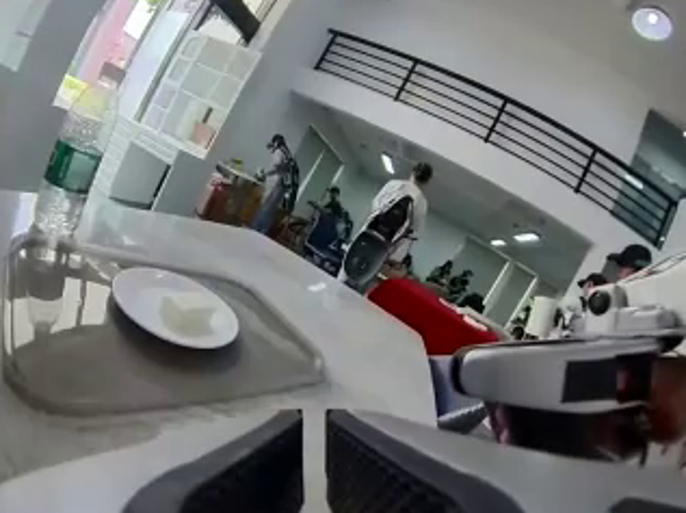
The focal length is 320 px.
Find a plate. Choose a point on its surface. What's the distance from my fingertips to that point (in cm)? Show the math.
Where the fingertips would meet: at (332, 395), depth: about 11.0 cm
Plate: at (146, 301), depth: about 34.2 cm
Ahead = object depth - fingertip depth = 34.2 - 11.0 = 23.2 cm
Right of the fingertips: about -19.2 cm
Down from the fingertips: about 1.0 cm
Distance = sqrt(ahead^2 + right^2 + down^2) = sqrt(23.2^2 + (-19.2)^2 + 1.0^2) = 30.1 cm
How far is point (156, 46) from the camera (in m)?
3.329
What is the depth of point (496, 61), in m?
4.237
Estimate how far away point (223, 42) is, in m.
2.877
